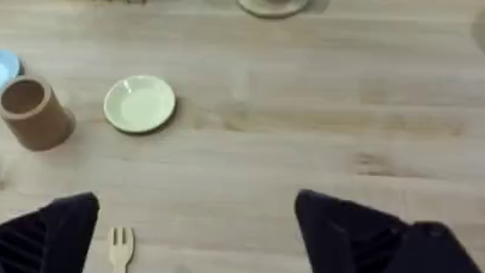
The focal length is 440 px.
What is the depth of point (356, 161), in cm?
44.6
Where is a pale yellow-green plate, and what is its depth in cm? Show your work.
Pixel: (138, 105)
Edges: (104, 104), (175, 104)
Span in pixels = 175 − 104 = 71 px
True span ≈ 7.9 cm
Depth = focal length × true span ÷ span in pixels = 440 × 7.9 ÷ 71 = 49.0 cm
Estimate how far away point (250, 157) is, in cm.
45.5
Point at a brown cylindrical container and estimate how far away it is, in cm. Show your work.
Pixel: (32, 111)
Edges: (10, 81), (56, 144)
Span in pixels = √((56 − 10)² + (144 − 81)²) = 78 px
True span ≈ 7.8 cm
Depth = focal length × true span ÷ span in pixels = 440 × 7.8 ÷ 78 = 44.0 cm
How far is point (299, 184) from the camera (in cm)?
43.6
